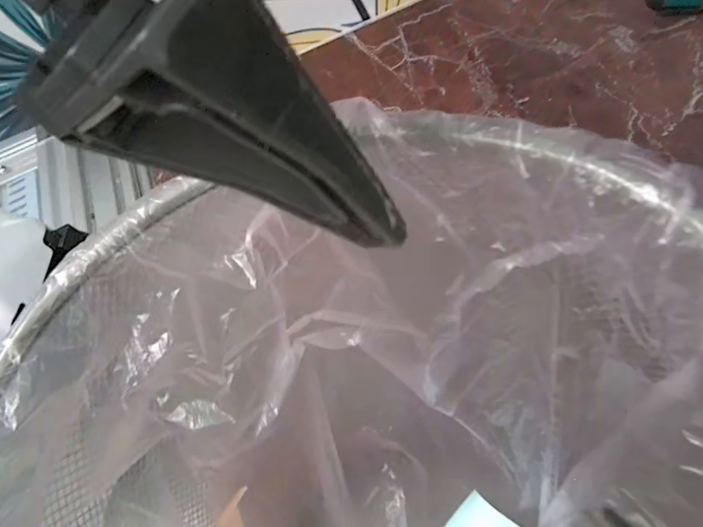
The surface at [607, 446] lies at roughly 9.9 in from the camera.
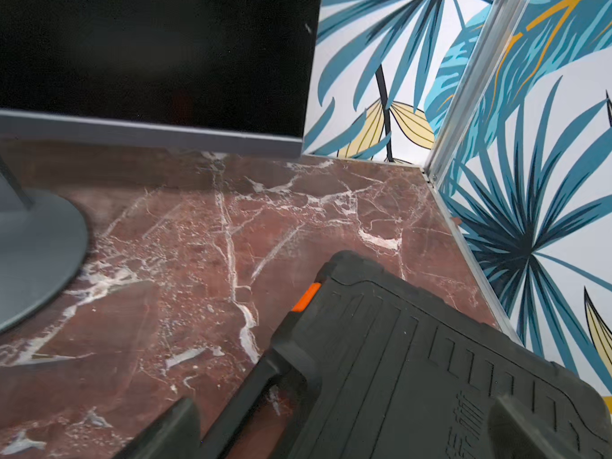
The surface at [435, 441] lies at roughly 7.6 in from the camera.
